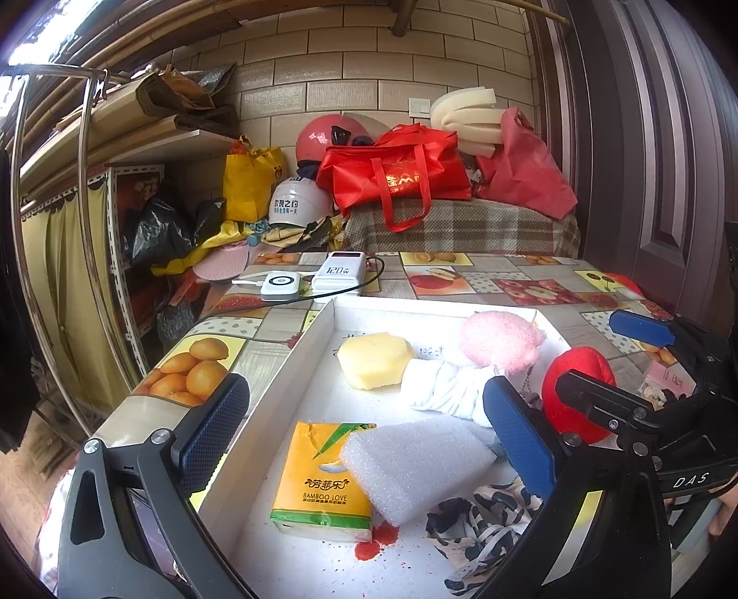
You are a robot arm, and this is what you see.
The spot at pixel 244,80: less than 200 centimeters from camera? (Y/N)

Y.

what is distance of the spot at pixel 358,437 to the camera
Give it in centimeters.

12.8 centimeters.

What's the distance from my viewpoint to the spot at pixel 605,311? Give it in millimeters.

368 millimeters.

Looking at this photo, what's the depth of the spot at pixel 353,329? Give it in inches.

12.9 inches.

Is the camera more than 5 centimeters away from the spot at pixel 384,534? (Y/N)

Y.

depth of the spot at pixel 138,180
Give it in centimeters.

69.0 centimeters.

